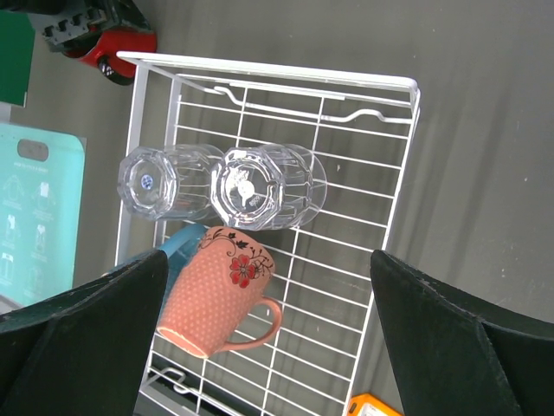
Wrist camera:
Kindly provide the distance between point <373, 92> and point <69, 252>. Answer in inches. 19.8 in
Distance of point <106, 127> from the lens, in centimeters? 49.2 cm
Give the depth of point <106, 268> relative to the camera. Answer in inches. 19.8 in
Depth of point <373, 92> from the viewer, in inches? 13.4 in
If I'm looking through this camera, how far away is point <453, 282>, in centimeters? 32.2 cm
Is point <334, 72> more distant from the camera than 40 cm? No
